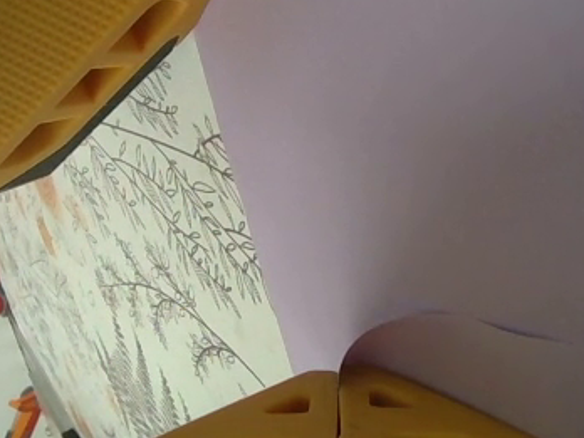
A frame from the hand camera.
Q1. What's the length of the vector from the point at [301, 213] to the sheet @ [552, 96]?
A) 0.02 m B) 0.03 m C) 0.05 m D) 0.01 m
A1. C

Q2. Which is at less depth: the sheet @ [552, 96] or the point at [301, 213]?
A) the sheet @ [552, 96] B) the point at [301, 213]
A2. A

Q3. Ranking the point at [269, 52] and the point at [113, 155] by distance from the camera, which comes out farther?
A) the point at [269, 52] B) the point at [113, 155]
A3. B

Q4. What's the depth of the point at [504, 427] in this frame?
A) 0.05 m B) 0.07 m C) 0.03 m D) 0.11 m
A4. B

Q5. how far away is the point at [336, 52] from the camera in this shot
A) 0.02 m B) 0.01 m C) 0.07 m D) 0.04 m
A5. C

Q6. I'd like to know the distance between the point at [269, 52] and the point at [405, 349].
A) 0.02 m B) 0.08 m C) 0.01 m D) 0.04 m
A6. D

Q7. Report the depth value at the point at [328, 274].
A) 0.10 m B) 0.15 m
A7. A

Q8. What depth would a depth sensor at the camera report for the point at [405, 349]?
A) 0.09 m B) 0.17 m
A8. A

